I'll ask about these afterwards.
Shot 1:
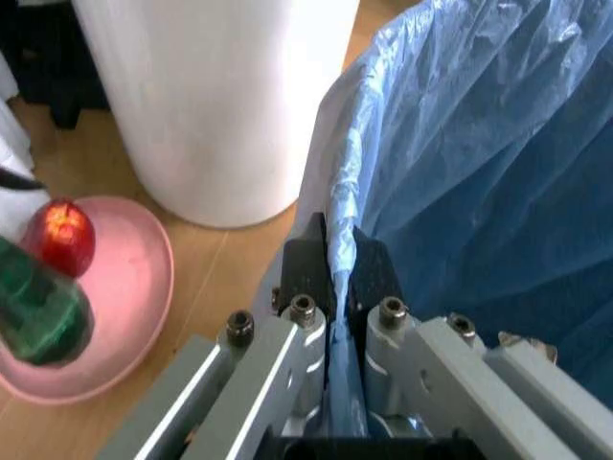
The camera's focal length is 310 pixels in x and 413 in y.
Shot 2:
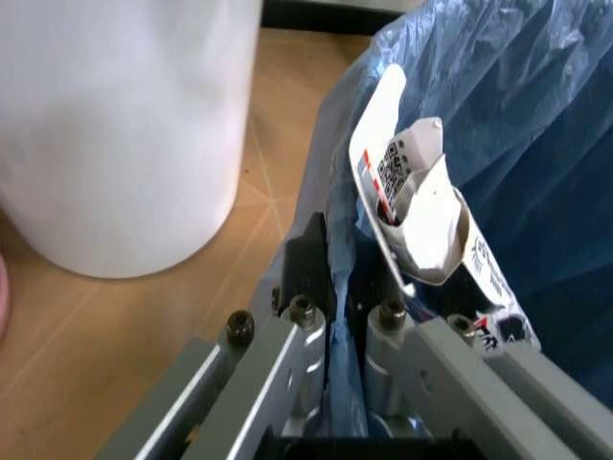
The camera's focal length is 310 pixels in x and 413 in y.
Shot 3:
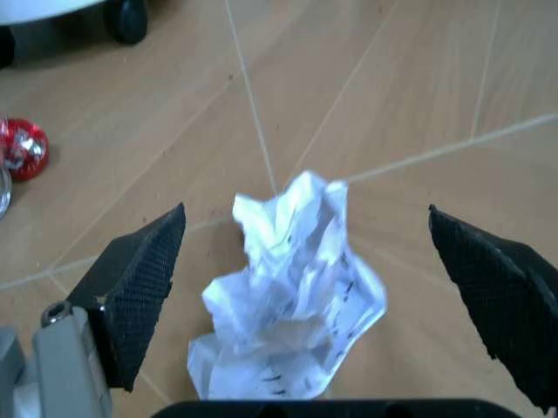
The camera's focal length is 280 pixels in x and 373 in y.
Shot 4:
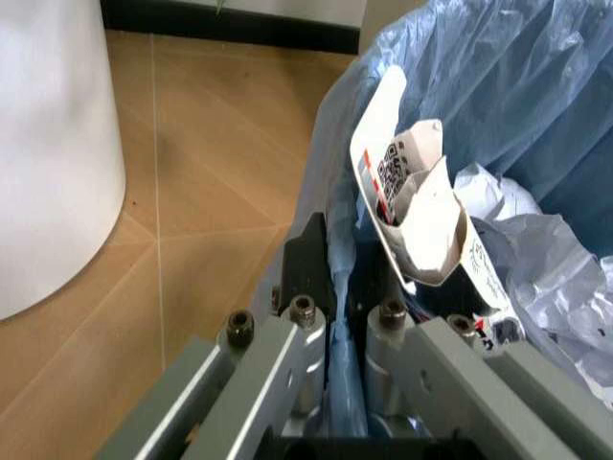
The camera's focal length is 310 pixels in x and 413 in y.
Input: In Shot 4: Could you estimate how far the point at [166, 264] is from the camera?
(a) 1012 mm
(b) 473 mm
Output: b
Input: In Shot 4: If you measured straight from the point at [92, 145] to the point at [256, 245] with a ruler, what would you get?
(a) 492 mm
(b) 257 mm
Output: b
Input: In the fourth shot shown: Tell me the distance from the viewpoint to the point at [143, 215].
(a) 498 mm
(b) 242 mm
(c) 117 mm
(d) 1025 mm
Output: a
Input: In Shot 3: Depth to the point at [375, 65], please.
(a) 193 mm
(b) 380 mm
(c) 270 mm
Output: b
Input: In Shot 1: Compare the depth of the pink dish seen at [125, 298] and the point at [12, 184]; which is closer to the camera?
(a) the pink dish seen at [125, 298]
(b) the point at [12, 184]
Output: b
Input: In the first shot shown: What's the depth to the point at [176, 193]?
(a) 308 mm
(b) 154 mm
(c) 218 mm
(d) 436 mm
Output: d
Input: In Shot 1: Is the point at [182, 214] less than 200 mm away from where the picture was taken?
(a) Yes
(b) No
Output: b
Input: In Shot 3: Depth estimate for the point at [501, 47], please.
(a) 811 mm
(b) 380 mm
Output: b
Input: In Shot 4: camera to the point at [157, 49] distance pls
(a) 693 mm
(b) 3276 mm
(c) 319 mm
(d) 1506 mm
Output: a
